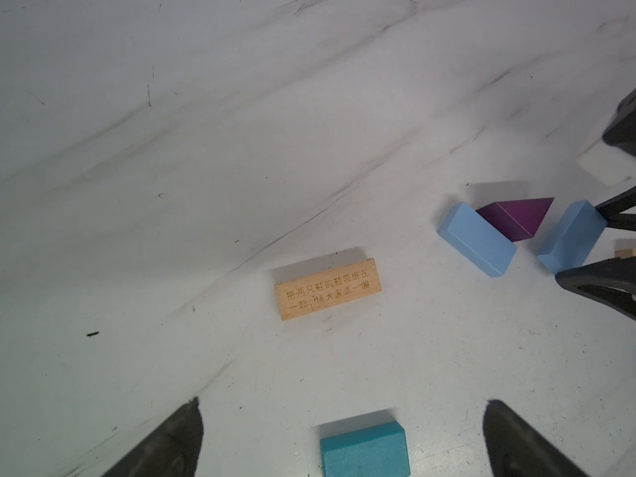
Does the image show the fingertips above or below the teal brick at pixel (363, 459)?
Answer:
above
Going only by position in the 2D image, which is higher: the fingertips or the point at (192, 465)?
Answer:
the fingertips
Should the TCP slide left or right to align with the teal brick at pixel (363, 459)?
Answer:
right
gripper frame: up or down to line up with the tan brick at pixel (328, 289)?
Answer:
down
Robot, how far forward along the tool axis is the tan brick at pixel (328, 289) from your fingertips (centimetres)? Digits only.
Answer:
10.5
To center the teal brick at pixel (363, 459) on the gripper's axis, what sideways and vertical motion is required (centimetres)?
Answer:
2.3 to the right and 11.7 down
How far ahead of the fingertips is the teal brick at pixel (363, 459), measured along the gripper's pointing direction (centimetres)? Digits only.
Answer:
5.0
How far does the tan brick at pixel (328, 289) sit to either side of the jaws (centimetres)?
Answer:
0.1 to the left
